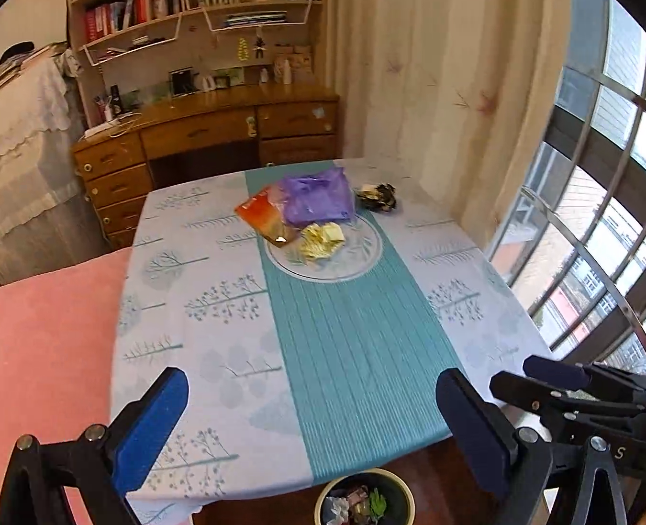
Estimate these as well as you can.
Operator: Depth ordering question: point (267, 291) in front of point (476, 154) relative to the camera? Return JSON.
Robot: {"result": true}
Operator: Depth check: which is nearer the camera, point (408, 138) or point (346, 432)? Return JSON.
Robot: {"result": "point (346, 432)"}
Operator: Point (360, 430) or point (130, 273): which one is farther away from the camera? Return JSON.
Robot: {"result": "point (130, 273)"}
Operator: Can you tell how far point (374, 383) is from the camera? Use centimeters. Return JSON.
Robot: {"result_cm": 33.5}
